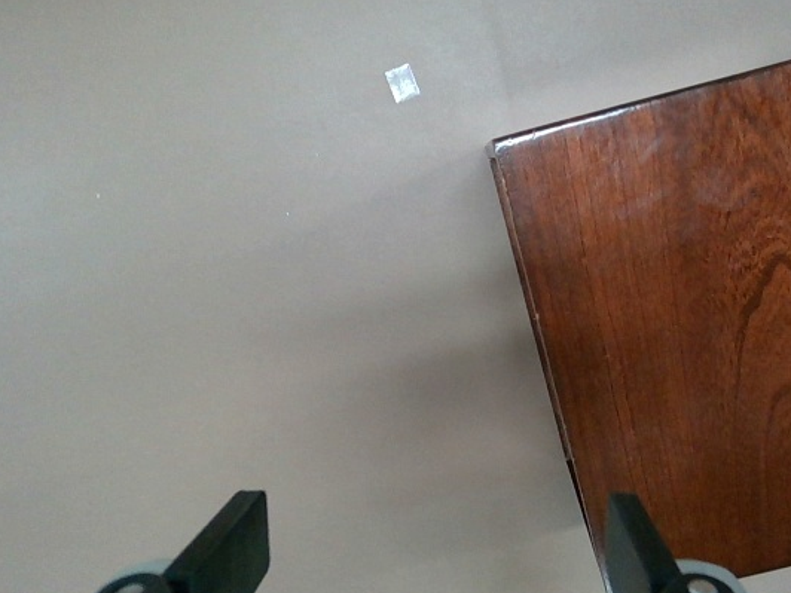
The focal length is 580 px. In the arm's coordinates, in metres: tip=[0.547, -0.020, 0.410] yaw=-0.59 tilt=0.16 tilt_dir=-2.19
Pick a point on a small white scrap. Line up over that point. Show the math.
Small white scrap: at (402, 80)
Going straight down, the gripper lands at: (465, 252)
Offset right in the image ≈ -0.053 m
Offset up in the image ≈ 0.158 m
Image right, in the arm's axes = (cos(yaw), sin(yaw)) = (cos(-0.59), sin(-0.59)) = (0.831, -0.556)
Image up, in the arm's axes = (-sin(yaw), cos(yaw)) = (0.556, 0.831)
Move = offset right × image right + offset up × image up = -0.053 × (0.831, -0.556) + 0.158 × (0.556, 0.831) = (0.044, 0.161) m
Target = tip + move = (0.547, -0.020) + (0.044, 0.161) = (0.591, 0.141) m
Distance to move = √(0.044² + 0.161²) = 0.167 m
Already lined up (within 0.02 m)? 0.167 ≥ 0.02, so no
